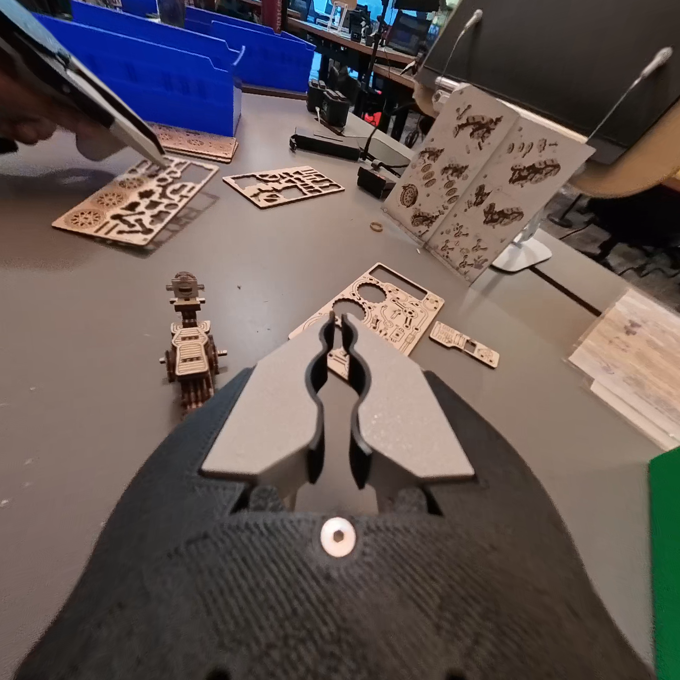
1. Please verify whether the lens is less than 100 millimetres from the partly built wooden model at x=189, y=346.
nope
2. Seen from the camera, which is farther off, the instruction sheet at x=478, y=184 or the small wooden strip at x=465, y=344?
the instruction sheet
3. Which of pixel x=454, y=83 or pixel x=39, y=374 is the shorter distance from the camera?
pixel x=39, y=374
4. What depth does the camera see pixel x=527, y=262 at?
426 millimetres
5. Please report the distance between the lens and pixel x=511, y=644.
39 millimetres
